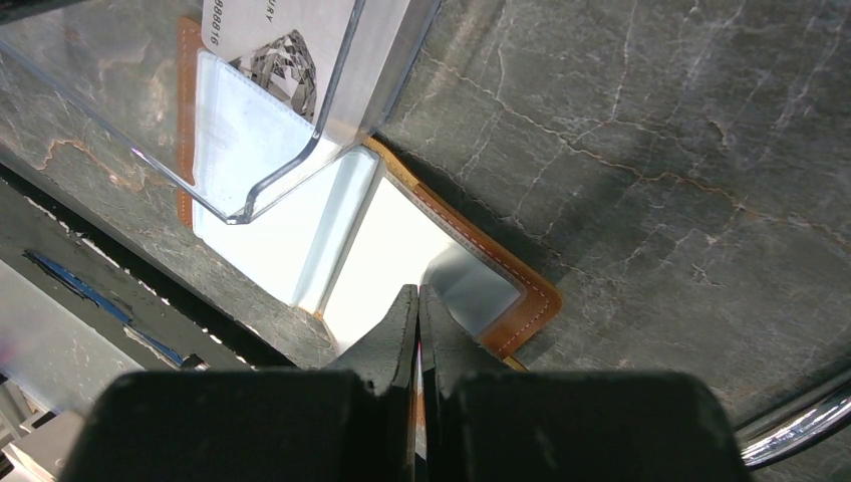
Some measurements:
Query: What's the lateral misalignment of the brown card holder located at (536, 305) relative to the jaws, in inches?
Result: 1.5 inches right
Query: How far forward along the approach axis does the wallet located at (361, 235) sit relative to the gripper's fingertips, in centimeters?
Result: approx. 2.6 centimeters
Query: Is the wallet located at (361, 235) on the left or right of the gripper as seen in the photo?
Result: left
